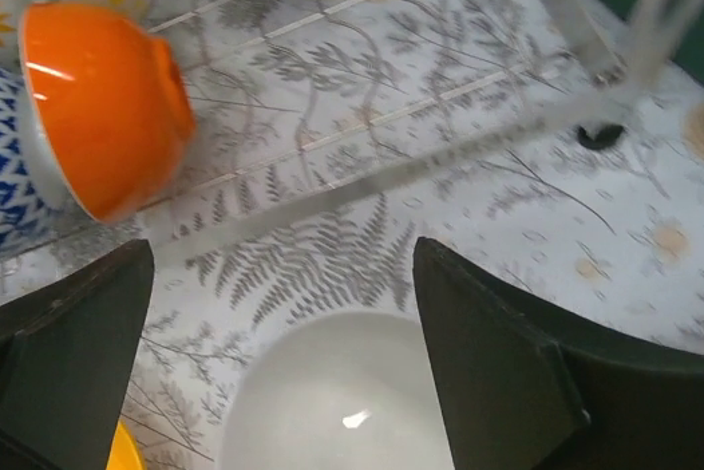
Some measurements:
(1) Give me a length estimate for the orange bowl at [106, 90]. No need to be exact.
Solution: Maybe 103 mm.
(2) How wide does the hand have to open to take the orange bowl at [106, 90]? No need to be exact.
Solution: Best guess: 70 mm.
